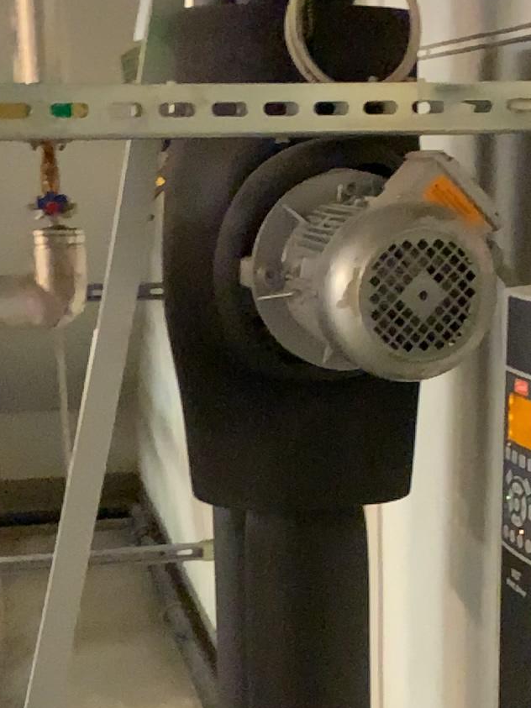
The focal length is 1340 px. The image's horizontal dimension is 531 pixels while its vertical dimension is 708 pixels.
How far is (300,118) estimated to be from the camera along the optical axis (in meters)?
1.36

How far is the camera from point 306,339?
1.20m

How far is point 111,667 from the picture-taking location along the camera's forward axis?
422 centimetres

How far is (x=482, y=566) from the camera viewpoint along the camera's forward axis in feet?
5.33

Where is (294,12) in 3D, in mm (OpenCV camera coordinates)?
(30, -342, 1395)

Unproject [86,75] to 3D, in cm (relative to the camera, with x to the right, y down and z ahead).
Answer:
(-51, -79, 399)

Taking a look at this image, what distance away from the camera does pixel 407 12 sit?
189 cm

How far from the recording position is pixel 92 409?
234 cm

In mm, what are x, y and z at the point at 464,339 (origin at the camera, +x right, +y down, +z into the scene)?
(231, -17, 1559)

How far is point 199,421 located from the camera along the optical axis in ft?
4.95

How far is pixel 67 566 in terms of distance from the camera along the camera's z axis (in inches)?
92.7

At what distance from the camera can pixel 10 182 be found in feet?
15.6
